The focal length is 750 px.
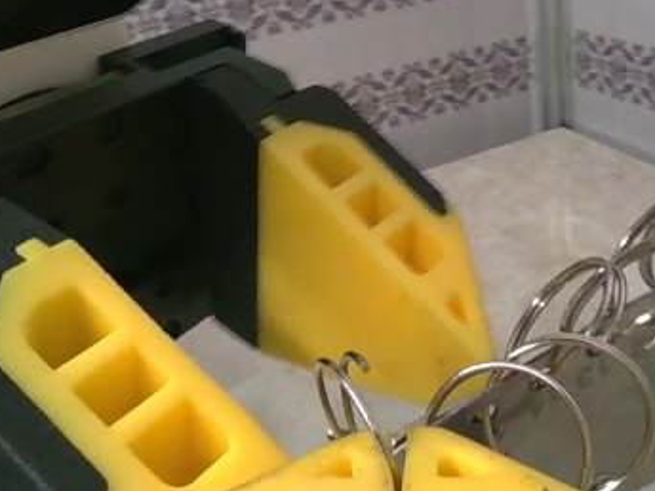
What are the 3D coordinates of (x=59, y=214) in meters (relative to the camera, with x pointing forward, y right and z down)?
(0.142, -0.049, -0.006)

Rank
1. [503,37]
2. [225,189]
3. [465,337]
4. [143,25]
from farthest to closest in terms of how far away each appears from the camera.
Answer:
1. [503,37]
2. [143,25]
3. [225,189]
4. [465,337]

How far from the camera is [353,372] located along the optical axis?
0.506 feet

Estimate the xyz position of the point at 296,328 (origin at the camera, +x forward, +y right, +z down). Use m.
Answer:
(0.162, -0.006, 0.017)

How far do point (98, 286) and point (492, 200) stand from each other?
25.34 inches

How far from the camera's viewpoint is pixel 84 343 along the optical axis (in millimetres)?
116

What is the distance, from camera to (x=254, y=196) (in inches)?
6.00

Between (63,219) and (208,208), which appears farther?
(208,208)

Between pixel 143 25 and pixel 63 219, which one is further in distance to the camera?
pixel 143 25

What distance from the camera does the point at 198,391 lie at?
4.29 inches

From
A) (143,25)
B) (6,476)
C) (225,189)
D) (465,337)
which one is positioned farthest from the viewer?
(143,25)

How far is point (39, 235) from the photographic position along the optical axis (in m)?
0.118

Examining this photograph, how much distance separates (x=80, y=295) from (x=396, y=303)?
0.054 metres

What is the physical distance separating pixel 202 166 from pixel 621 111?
76.0 cm

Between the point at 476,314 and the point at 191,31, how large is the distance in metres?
0.092

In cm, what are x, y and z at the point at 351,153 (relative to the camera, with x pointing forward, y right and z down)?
(14.9, 0.5, -1.9)

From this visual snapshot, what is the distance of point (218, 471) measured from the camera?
0.104 meters

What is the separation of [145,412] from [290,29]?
70.1cm

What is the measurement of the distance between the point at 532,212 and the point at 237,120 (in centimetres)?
58.4

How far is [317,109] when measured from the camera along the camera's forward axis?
0.154 metres

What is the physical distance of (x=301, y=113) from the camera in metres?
0.152

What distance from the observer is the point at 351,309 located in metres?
0.147

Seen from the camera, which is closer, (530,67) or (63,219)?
(63,219)
